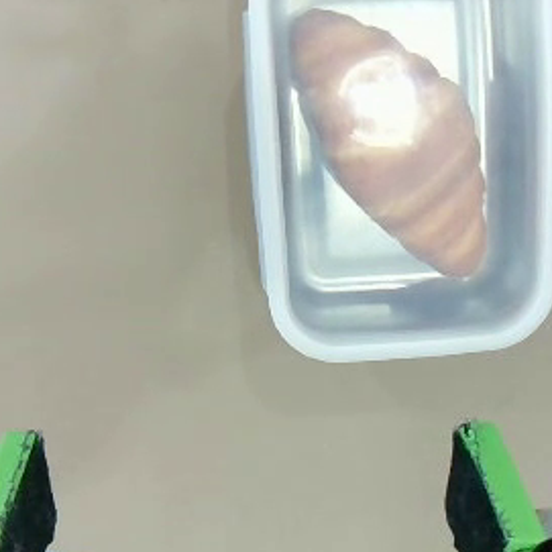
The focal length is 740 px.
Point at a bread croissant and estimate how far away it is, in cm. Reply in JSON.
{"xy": [392, 121], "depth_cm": 31.0}
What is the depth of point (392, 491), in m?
0.415
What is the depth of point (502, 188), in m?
0.360
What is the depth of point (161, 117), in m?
0.361
